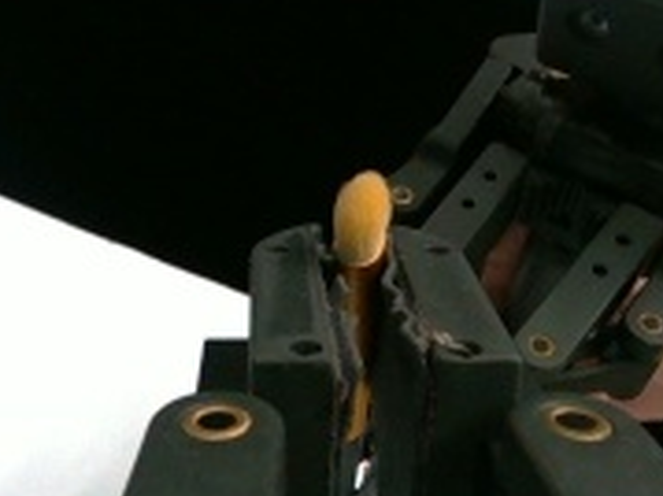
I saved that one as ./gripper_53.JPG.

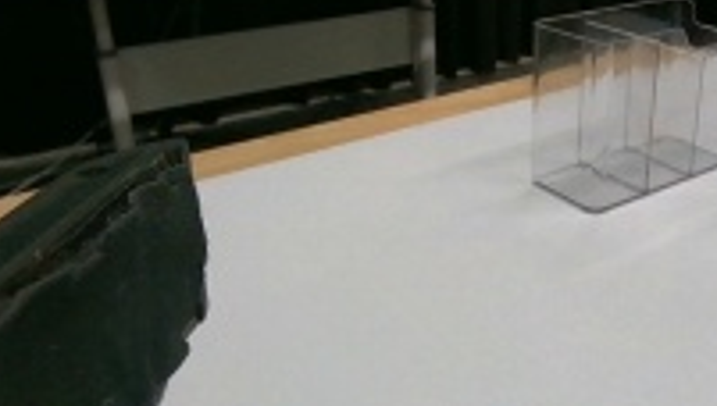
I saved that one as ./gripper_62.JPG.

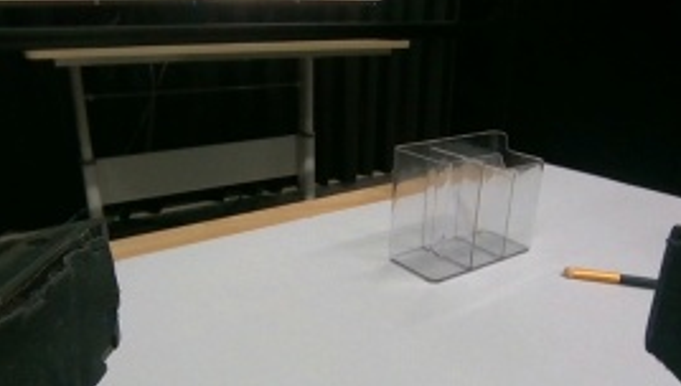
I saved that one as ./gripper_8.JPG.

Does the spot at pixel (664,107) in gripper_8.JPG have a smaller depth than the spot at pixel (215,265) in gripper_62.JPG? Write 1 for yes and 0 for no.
0
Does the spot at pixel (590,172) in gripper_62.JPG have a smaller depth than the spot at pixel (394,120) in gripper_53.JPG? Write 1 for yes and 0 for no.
1
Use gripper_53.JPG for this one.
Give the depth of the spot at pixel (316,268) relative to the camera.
3.9 inches
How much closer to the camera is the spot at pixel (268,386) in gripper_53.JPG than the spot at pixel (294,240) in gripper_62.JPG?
13.9 inches
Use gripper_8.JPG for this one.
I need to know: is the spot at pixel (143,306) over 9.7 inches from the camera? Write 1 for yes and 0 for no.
1
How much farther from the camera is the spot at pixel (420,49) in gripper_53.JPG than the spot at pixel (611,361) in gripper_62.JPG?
31.4 inches
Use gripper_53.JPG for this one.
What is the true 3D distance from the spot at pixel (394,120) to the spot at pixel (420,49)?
4.1 inches
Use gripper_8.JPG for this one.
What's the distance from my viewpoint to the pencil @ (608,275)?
17.9 inches
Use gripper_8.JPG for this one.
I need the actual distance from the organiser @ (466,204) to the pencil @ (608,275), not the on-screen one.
5.3 inches
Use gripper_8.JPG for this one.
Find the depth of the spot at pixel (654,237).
21.7 inches
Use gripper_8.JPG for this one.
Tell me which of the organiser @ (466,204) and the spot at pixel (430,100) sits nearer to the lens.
The organiser @ (466,204)
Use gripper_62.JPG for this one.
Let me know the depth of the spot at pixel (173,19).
80.6 inches
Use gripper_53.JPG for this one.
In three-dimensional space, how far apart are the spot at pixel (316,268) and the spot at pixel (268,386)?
0.9 inches
